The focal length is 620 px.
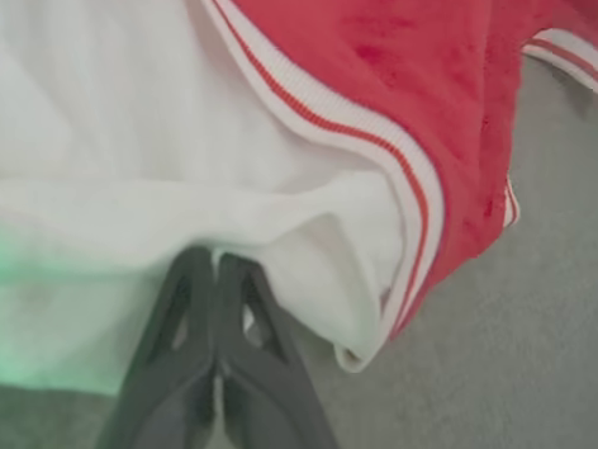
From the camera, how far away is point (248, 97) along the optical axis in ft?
0.514

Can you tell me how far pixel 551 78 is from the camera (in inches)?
11.83

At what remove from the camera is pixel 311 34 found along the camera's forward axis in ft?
0.590

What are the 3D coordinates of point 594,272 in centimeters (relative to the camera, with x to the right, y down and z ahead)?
(12.4, 1.9, 28.0)

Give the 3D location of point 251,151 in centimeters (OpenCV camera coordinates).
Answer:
(-1.2, -1.8, 14.9)

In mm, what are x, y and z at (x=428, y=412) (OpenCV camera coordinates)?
(37, 54, 191)

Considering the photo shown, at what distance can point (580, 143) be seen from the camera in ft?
0.989

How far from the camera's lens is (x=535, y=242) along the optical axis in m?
0.253

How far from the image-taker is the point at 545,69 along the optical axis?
0.298 meters

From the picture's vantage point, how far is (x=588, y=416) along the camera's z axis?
0.249 metres

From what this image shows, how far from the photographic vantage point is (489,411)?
0.209 m

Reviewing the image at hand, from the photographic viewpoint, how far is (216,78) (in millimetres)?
157
